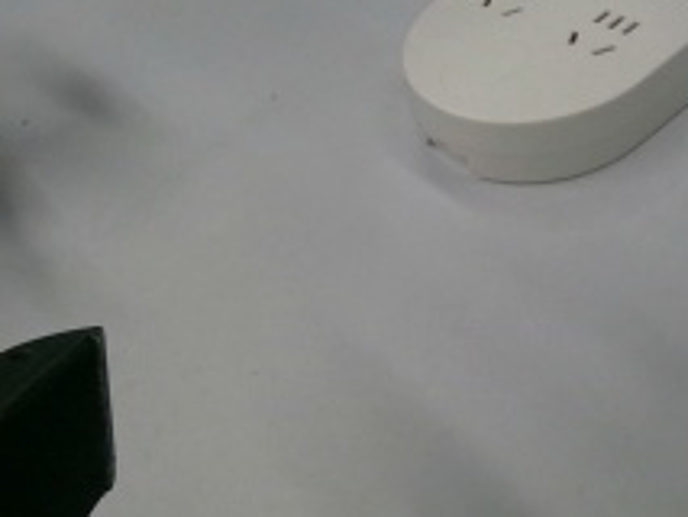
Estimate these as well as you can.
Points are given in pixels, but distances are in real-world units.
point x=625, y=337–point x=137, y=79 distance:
11.1 inches
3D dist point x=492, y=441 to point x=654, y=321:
2.4 inches
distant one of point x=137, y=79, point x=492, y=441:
Point x=137, y=79
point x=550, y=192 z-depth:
9.8 inches
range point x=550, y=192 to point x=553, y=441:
3.7 inches
